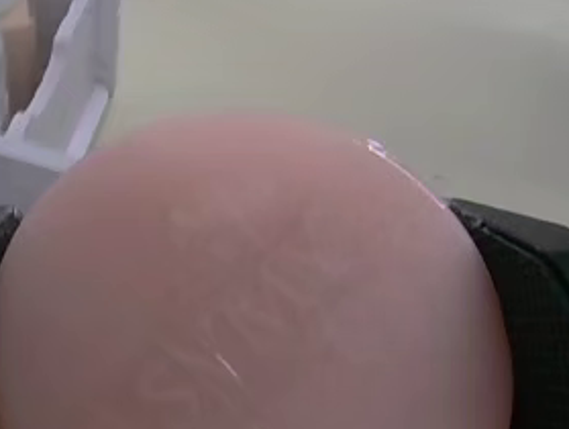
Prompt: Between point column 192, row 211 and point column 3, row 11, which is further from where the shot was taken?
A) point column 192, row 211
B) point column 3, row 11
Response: B) point column 3, row 11

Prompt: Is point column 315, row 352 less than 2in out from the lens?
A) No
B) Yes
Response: A) No

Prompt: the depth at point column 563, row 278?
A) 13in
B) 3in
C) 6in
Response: B) 3in

